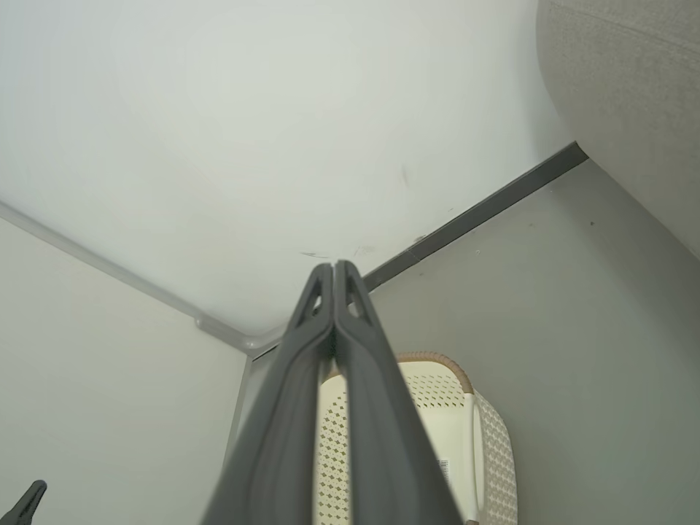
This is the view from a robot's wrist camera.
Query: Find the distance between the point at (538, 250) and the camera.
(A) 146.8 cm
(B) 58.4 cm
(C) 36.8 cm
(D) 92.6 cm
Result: B
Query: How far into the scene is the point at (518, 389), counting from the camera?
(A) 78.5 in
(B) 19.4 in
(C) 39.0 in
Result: B
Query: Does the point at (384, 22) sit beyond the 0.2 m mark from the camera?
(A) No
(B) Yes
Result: B
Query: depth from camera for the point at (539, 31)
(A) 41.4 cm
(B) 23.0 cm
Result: A
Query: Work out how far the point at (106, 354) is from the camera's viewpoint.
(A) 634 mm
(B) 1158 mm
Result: A
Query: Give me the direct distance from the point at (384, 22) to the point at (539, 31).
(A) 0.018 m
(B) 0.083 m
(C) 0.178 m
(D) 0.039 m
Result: C
